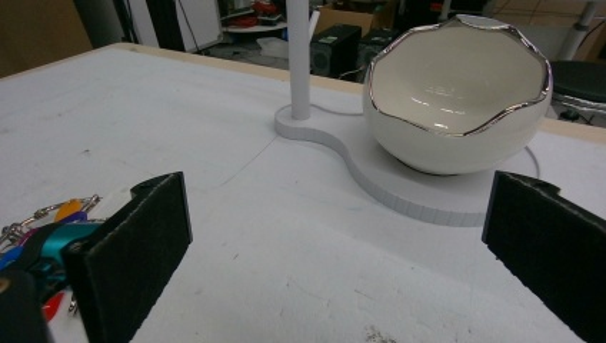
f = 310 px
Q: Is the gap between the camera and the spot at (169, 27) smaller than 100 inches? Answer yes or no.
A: yes
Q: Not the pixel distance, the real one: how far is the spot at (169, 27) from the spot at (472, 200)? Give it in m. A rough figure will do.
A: 1.42 meters
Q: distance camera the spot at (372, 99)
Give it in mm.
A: 238 millimeters
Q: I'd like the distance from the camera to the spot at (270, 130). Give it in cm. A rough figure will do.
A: 34 centimeters
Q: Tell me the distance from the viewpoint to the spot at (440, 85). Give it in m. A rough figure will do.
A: 0.28 meters
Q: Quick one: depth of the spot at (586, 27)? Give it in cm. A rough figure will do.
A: 133 centimeters
